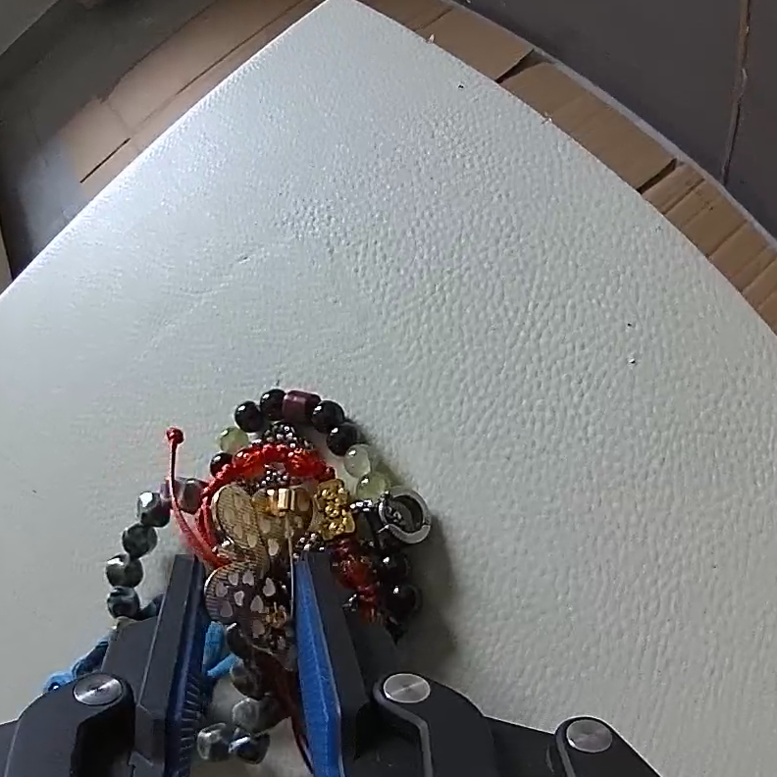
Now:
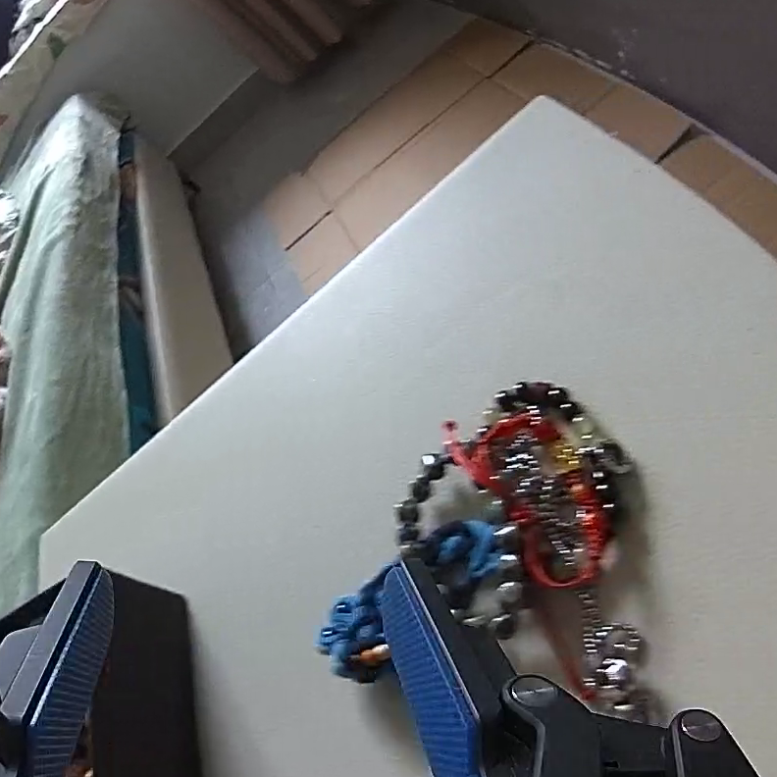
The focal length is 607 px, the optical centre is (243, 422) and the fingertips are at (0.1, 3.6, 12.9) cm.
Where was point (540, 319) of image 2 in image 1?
[308, 286]
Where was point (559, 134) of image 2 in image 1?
[355, 38]
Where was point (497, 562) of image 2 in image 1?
[234, 665]
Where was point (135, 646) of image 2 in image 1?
out of view
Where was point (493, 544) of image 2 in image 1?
[228, 642]
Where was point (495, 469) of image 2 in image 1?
[231, 527]
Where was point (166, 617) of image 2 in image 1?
out of view
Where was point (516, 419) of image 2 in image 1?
[264, 448]
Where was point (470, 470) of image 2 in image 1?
[194, 528]
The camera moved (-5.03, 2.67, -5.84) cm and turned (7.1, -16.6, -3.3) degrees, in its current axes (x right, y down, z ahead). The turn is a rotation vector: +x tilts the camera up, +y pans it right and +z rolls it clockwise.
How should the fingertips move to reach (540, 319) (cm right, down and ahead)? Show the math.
Same point in image 1: (308, 286)
Lens distortion: too large to triangulate
Depth by eye: about 21.4 cm
Right of the camera: about 11.6 cm
Down from the camera: about -4.0 cm
Offset = (right, down, depth) - fingertips = (11.6, -4.0, 21.4) - (0.1, 3.6, 12.9) = (11.5, -7.6, 8.5) cm
Between the fingers? no
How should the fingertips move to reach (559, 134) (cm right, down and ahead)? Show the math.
Same point in image 1: (355, 38)
Lens distortion: too large to triangulate
Depth by eye: about 23.4 cm
Right of the camera: about 14.9 cm
Down from the camera: about -13.5 cm
Offset = (right, down, depth) - fingertips = (14.9, -13.5, 23.4) - (0.1, 3.6, 12.9) = (14.8, -17.1, 10.5) cm
Between the fingers? no
